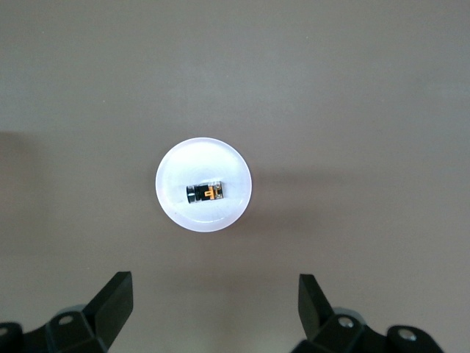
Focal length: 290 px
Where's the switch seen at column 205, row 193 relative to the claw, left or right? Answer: Left
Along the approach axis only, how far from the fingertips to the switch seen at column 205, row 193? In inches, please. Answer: 14.4 inches
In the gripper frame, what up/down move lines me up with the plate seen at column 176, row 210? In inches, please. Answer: Down: 2.1 inches
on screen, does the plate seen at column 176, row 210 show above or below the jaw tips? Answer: Above
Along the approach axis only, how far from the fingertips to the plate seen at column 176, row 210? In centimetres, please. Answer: 40.2 centimetres
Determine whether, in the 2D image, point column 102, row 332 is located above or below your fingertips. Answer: Below
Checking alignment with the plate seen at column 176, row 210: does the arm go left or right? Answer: Left
